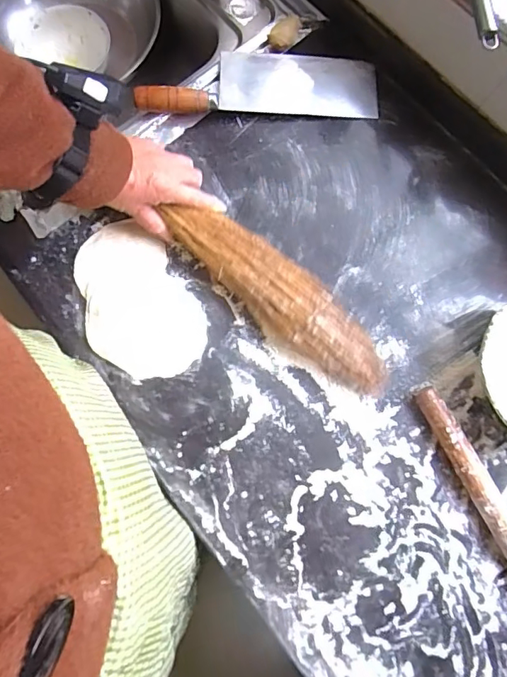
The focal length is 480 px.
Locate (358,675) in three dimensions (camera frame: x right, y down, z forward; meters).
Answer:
(0.097, 0.303, 0.535)

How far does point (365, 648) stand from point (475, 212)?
0.471 m

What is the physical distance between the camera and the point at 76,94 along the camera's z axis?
38.5cm

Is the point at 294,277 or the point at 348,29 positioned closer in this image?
the point at 294,277

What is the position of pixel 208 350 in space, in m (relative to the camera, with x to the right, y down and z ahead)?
(-0.051, 0.006, 0.553)

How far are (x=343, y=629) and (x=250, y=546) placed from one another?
113 millimetres

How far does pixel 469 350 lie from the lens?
562mm

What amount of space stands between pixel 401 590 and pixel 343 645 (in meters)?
0.074

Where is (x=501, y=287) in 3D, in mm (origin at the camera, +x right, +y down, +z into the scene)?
(287, -66, 570)

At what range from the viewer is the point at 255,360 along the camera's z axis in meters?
0.554

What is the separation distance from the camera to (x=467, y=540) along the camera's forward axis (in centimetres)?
54.8

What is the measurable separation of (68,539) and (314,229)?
0.420m

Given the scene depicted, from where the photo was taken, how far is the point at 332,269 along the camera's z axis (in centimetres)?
56.5

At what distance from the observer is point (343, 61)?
1.896ft

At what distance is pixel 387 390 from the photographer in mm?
556

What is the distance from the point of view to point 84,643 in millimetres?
258

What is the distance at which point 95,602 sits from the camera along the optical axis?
0.263 metres

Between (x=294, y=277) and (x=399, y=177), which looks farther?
(x=399, y=177)

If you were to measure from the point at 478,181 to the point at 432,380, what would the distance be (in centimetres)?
25.1

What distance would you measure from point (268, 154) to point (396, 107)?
181 mm
